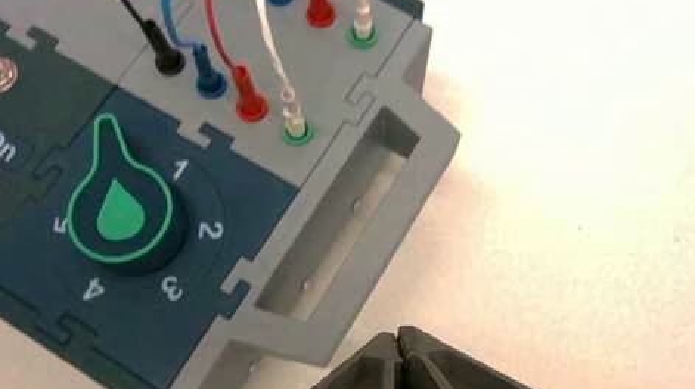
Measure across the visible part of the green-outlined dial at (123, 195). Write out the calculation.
Actual size ≈ 4.1 cm
Opposite edges: (71, 238), (155, 171)
Apparent size = √((155 − 71)² + (238 − 171)²) = 107 px
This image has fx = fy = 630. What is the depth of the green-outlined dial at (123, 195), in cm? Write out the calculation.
Depth = focal length × actual size ÷ apparent size = 630 × 4.1 ÷ 107 = 24.1 cm
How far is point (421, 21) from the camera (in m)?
0.288
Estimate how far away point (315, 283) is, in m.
0.322
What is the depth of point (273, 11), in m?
0.290
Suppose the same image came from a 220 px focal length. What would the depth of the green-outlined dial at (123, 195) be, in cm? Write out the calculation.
Depth = focal length × actual size ÷ apparent size = 220 × 4.1 ÷ 107 = 8.4 cm
